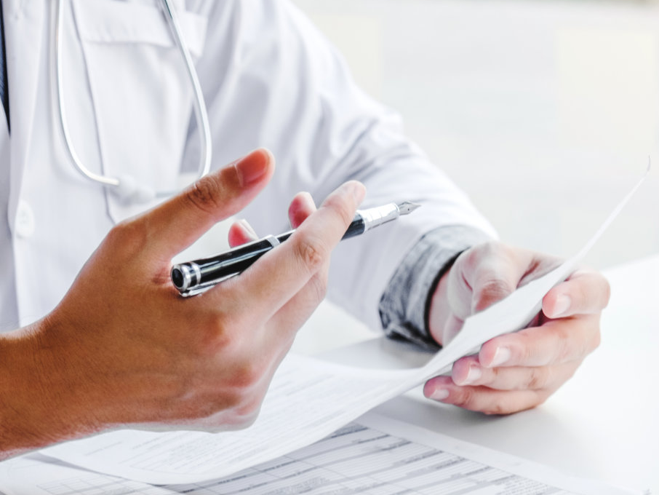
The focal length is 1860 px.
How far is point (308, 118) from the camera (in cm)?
135.8
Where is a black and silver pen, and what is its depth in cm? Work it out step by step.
Location: (256, 250)
Edge pixels: (172, 281), (418, 205)
Size in the image = sqrt((418 - 172)^2 + (281 - 205)^2) = 257 px
Actual size ≈ 12.4 cm
Distance from the camera = focal length * actual size / size in the image = 1860 * 12.4 / 257 = 89.7 cm
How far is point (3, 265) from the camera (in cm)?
113.4
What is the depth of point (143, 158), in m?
1.249
